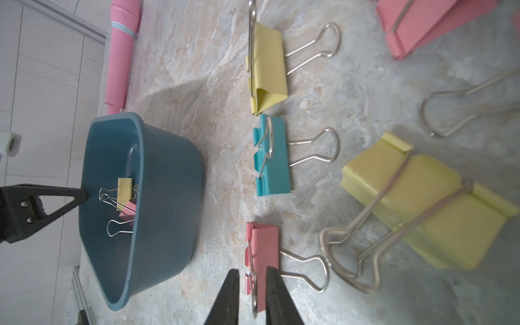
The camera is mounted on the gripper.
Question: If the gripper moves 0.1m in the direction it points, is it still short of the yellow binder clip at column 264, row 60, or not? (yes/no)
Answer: No

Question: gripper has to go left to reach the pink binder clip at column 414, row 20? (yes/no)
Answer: No

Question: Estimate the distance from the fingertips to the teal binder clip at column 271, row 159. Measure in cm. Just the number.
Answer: 6

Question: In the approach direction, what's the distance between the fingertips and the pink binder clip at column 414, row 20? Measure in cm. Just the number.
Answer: 4

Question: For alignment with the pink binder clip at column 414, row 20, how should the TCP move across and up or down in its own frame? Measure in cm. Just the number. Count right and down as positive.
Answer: 7, -11

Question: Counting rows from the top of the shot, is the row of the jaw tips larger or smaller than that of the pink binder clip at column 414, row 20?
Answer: Larger

